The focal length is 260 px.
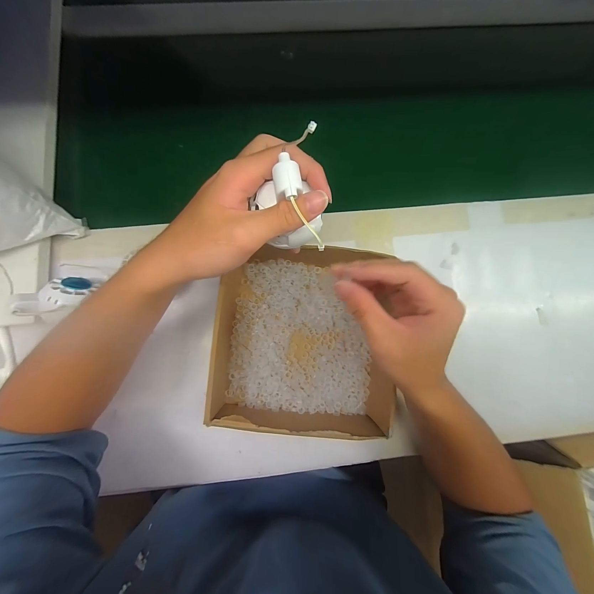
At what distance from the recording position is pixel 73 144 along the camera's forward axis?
386 millimetres

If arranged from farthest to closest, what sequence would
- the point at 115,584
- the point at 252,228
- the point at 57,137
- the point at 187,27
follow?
the point at 187,27
the point at 57,137
the point at 115,584
the point at 252,228

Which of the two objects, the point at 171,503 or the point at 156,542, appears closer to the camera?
the point at 156,542

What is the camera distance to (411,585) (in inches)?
9.15

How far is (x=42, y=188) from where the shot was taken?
1.075ft

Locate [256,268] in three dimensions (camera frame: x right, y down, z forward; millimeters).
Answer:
(-54, -38, 344)

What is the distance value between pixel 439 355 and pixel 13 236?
1.511ft

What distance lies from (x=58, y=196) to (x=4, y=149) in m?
0.06

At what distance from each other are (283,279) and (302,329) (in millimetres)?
72

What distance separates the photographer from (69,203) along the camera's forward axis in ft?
1.21

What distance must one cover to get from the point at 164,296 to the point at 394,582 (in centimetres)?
33.0

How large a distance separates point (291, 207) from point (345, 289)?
74 millimetres

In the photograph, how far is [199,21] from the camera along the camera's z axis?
1.542ft

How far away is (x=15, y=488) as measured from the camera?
0.629 feet

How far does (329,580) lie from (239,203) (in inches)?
13.16

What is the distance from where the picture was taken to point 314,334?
0.35m

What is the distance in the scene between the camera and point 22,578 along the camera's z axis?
0.534 feet

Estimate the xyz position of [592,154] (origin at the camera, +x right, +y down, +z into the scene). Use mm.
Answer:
(520, -252, 454)

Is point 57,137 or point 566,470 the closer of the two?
point 566,470

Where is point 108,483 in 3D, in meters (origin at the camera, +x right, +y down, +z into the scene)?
(-0.219, 0.217, 0.299)

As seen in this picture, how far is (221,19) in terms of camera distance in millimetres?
485

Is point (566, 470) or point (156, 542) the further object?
point (566, 470)

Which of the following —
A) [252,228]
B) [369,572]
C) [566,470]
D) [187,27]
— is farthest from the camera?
[187,27]
